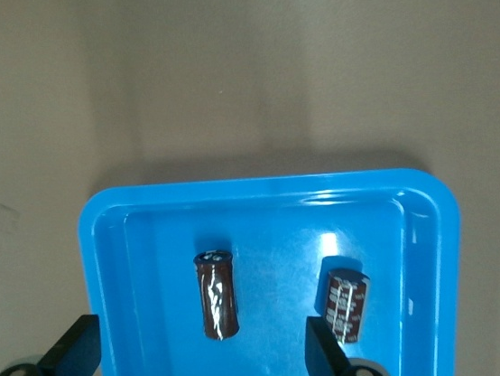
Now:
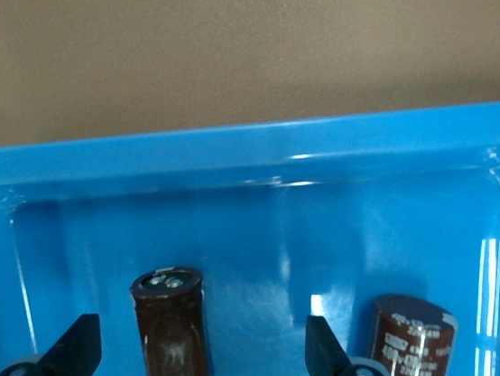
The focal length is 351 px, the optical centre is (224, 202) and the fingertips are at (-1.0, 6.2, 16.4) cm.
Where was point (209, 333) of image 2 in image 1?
[236, 288]
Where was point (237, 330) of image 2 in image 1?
[252, 287]
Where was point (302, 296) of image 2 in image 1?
[289, 269]
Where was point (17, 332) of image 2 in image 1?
[126, 282]
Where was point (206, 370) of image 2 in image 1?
[233, 308]
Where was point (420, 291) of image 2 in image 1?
[357, 267]
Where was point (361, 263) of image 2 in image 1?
[322, 250]
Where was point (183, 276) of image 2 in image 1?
[222, 255]
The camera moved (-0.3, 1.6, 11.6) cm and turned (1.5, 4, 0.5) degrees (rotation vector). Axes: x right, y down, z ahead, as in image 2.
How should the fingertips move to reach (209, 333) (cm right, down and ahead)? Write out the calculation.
Same point in image 1: (236, 288)
Lens distortion: small
Corrected for the turn = (236, 288) rotated by (-1.5, -4, -0.5) degrees = (212, 298)
Shift in y = 298 - 333 = -35 px
Pixels from centre = 298 - 202 = 96 px
Depth = (focal length · move down - pixels from centre · move ahead) / shift = (351 · 1.6 - 96 · 11.6) / (-35) = (561.6 - 1113.6) / (-35) = -552 / (-35) = 15.8 cm
Right of the camera = (x - centre x) · depth / focal length = (209 - 224) · 15.8 / 351 = -0.7 cm
Down from the camera = (y - centre y) · depth / focal length = (333 - 202) · 15.8 / 351 = 5.9 cm
Offset = (right, down, depth) - fingertips = (-0.7, 5.9, 15.8) - (-1.0, 6.2, 16.4) = (0.3, -0.3, -0.6) cm
Would closing now pinch that exact spot? yes
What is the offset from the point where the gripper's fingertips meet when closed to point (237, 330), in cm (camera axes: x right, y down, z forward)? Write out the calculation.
Same point in image 1: (252, 287)
Lens distortion: small
Corrected for the turn = (252, 287) rotated by (-1.5, -4, -0.5) degrees = (228, 296)
Shift in y = 296 - 330 = -34 px
Pixels from centre = 296 - 202 = 94 px
Depth = (focal length · move down - pixels from centre · move ahead) / shift = (351 · 1.6 - 94 · 11.6) / (-34) = (561.6 - 1090.4) / (-34) = -528.8 / (-34) = 15.6 cm
Right of the camera = (x - centre x) · depth / focal length = (237 - 224) · 15.6 / 351 = 0.6 cm
Down from the camera = (y - centre y) · depth / focal length = (330 - 202) · 15.6 / 351 = 5.7 cm
Offset = (right, down, depth) - fingertips = (0.6, 5.7, 15.6) - (-1.0, 6.2, 16.4) = (1.6, -0.5, -0.8) cm
Would closing now pinch that exact spot? yes
